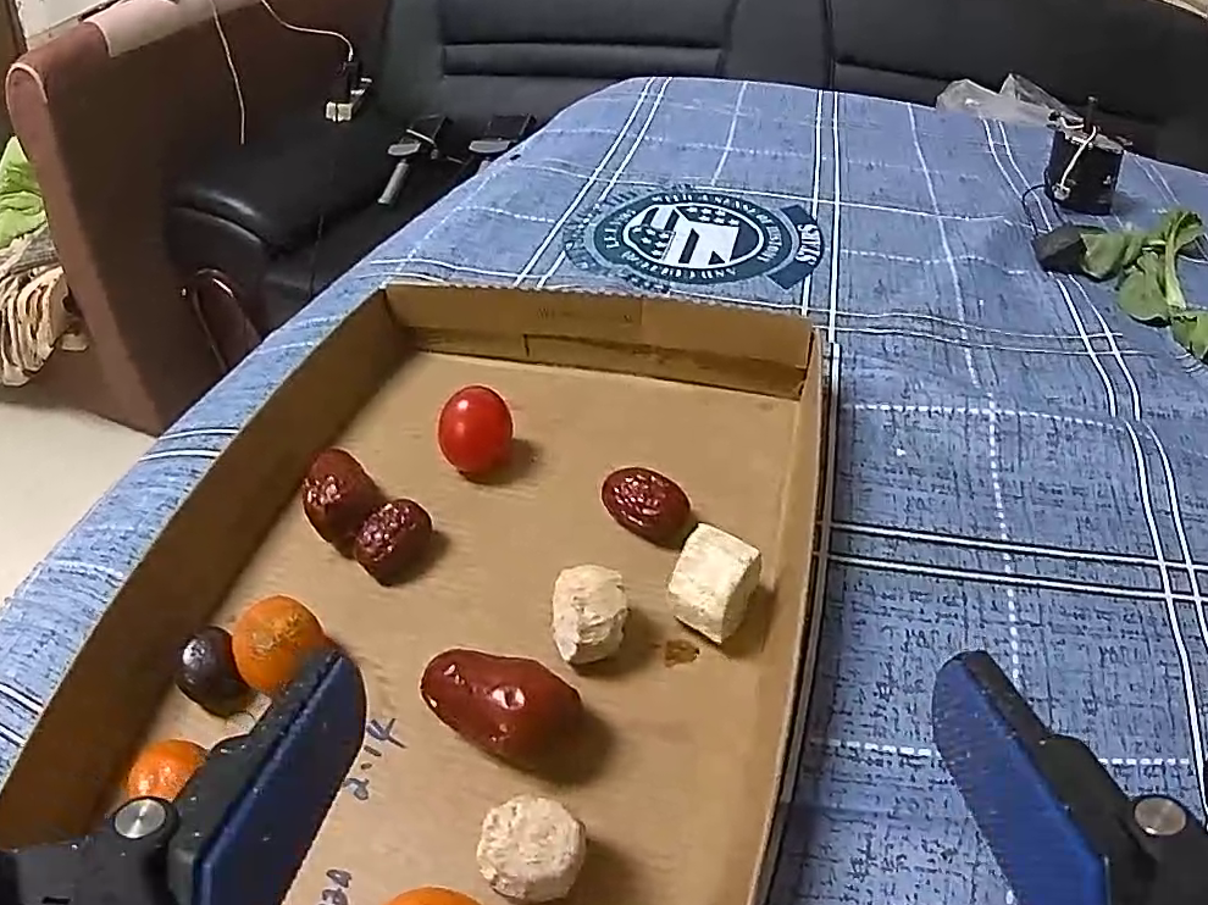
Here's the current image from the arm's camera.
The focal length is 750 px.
### Could you tell me the width of the cherry tomato @ [474, 426], in centimetres?
2.8 cm

### Looking at this photo, what's the depth of the cherry tomato @ [474, 426], in centimetres?
27.0 cm

### Could you estimate how far the cardboard tray @ [670, 866] is from the camera, in centimetres?
17.5 cm

